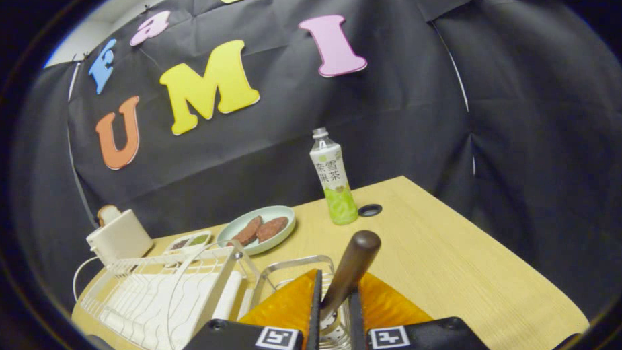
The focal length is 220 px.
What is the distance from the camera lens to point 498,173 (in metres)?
0.56

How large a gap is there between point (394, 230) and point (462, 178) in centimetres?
59.9

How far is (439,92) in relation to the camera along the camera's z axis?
64.2 centimetres

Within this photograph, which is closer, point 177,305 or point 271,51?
point 177,305

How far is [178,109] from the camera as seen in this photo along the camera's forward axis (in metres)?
0.65

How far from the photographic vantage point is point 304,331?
0.07 m

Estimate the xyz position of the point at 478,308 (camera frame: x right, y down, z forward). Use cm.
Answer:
(17.5, 16.5, 13.2)

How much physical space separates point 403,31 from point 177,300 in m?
1.12

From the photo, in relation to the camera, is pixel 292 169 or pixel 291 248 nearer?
pixel 291 248

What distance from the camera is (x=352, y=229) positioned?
0.41 m

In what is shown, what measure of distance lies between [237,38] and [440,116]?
0.84 metres

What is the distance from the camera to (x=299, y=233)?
0.46m

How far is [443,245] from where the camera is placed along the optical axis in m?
0.27

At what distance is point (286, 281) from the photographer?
0.978 feet

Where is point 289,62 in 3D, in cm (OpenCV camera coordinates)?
(-8.5, -43.9, 64.7)

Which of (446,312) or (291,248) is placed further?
(291,248)

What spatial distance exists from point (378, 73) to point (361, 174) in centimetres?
42.2

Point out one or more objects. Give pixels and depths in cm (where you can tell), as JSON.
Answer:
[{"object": "rack", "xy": [162, 294]}, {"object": "wire basket", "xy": [296, 273]}, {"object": "spoon", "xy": [349, 273], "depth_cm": 9.1}]
